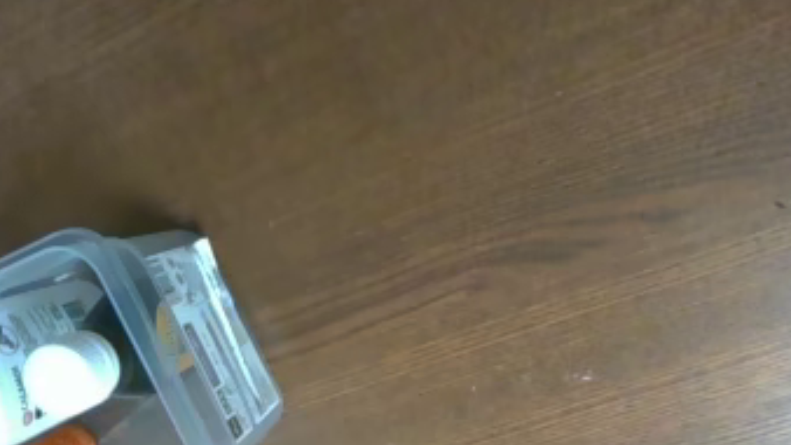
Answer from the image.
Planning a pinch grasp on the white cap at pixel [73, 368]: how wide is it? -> About 3.6 cm.
